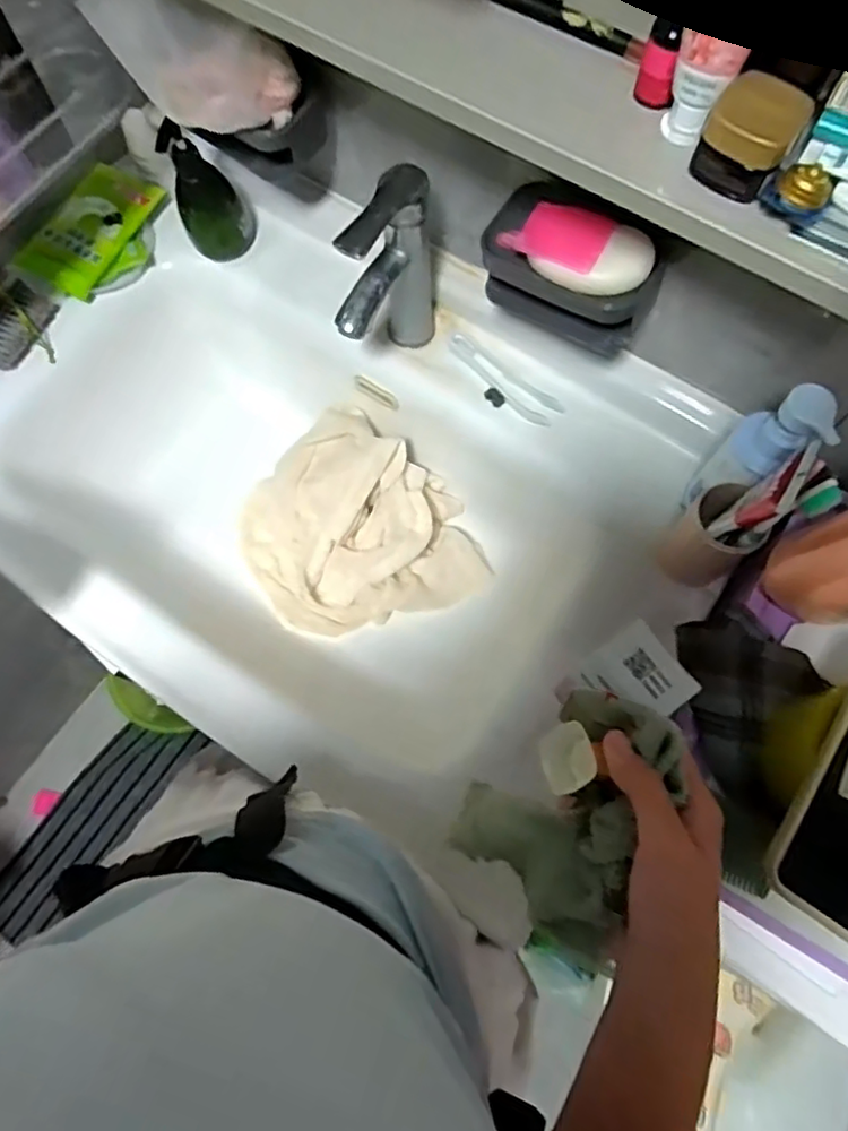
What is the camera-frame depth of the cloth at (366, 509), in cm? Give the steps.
Edge pixels: (321, 416), (480, 592)
Real size across the line of sight ≈ 25.5 cm
Size in the image = sqrt((480 - 321)^2 + (592 - 416)^2) = 237 px
Focal length ≈ 670 px
Depth = focal length * real size / size in the image = 670 * 25.5 / 237 = 72.1 cm
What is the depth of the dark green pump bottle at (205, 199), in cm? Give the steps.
Edge pixels: (155, 143), (252, 246)
Real size across the line of sight ≈ 13.9 cm
Size in the image = sqrt((252 - 155)^2 + (246 - 143)^2) = 141 px
Depth = focal length * real size / size in the image = 670 * 13.9 / 141 = 66.0 cm
